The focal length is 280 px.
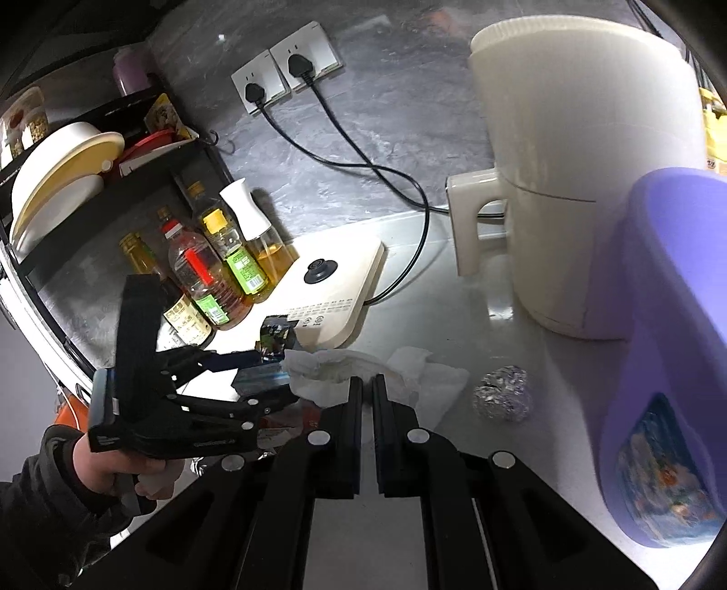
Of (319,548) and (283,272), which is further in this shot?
(283,272)

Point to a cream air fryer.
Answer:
[590, 181]

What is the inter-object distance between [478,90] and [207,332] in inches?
20.84

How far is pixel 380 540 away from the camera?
0.491ft

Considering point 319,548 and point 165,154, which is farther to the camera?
point 165,154

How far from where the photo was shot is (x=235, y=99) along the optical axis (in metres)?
0.331

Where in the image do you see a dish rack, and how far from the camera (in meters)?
(155, 167), 0.304 meters

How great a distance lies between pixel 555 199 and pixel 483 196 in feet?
0.301

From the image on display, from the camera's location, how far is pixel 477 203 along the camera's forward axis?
23.3 cm

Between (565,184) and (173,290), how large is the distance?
531mm

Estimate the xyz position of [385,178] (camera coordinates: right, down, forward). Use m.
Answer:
(0.033, -0.199, 0.387)

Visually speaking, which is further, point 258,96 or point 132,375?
point 258,96

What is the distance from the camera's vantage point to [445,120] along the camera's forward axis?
0.297 metres

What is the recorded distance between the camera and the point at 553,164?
0.413 feet

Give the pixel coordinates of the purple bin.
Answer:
(658, 341)

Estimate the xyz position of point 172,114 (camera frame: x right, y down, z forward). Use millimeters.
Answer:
(-360, -370, 332)

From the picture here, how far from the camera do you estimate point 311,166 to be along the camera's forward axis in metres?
0.404

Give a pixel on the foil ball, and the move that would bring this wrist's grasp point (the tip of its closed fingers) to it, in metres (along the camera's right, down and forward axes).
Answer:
(502, 392), offset (0.095, 0.021, 0.042)

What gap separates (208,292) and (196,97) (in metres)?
0.378

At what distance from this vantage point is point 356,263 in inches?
15.75

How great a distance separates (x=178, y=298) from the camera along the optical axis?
16.03 inches
